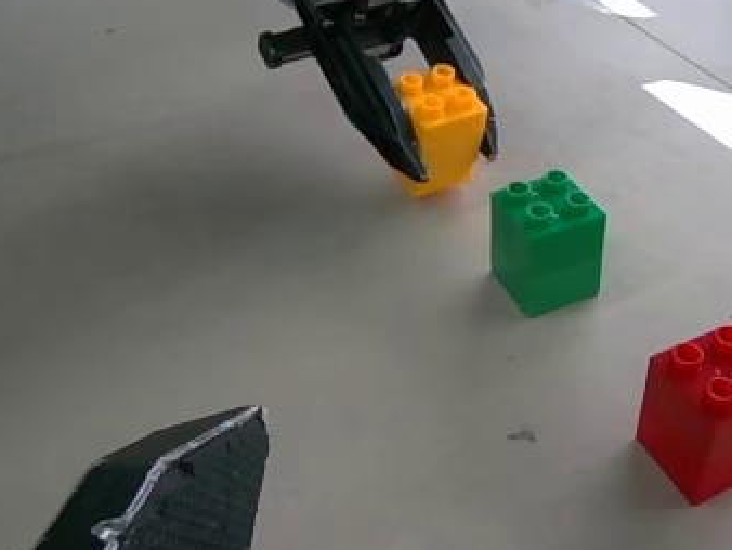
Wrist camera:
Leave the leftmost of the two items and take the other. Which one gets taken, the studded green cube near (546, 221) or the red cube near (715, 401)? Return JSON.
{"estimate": "the red cube"}
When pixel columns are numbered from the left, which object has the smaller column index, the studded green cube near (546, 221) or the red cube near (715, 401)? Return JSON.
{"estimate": "the studded green cube"}
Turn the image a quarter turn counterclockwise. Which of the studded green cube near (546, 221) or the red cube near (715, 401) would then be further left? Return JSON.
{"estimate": "the studded green cube"}
